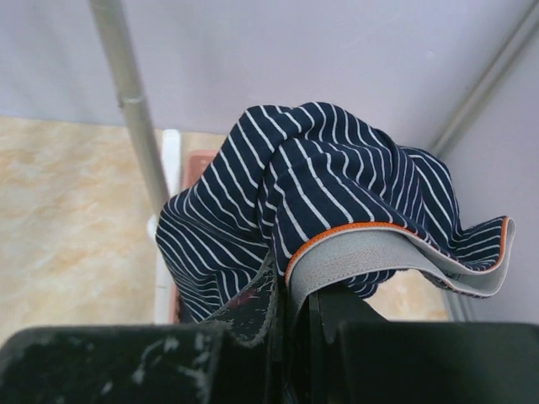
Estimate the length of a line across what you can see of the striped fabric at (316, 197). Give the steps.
Actual size ≈ 14.5 cm
Edges: (158, 225), (448, 174)
Size in the image = √((448 − 158)² + (225 − 174)²) = 294 px
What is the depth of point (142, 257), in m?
0.504
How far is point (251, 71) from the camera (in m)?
0.561
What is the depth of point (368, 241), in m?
0.111
